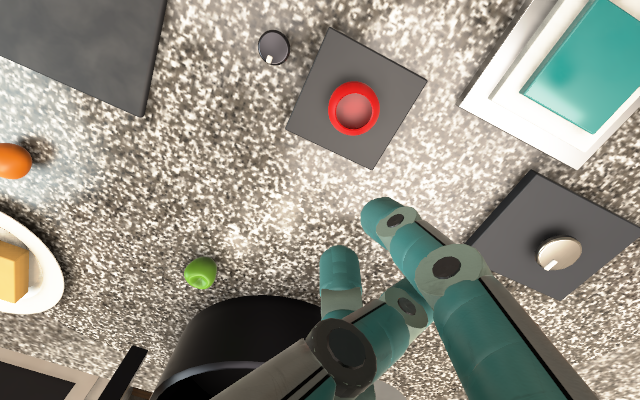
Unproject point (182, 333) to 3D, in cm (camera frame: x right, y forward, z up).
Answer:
(-27.4, 64.1, -26.6)

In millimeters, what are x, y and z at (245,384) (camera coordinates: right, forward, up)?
(-14, 61, -35)

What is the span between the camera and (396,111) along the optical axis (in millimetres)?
395

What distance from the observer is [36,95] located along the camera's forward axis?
0.43 meters

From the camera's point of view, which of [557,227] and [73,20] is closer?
[73,20]

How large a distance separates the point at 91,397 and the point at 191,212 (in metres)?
1.56

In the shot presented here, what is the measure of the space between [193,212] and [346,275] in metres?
0.42

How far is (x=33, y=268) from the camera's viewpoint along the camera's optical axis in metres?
0.57

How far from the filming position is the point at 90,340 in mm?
675

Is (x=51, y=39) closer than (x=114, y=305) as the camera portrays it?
Yes

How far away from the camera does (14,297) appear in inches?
22.15

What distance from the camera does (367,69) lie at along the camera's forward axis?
373mm

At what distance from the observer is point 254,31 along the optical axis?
376 mm

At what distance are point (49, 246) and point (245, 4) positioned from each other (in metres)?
0.52

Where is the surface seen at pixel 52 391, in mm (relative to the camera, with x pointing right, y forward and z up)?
(-1179, 1417, -844)

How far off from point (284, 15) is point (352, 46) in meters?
0.09

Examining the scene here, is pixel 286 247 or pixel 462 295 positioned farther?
pixel 286 247

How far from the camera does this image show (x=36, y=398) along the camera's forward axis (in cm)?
137.6

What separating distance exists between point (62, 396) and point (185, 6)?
180.4 cm

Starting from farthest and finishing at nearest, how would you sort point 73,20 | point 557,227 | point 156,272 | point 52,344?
point 52,344 → point 156,272 → point 557,227 → point 73,20

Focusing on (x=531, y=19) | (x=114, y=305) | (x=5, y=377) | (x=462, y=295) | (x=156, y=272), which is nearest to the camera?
(x=462, y=295)

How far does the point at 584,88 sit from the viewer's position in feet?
1.14

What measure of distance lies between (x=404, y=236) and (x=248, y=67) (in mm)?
361
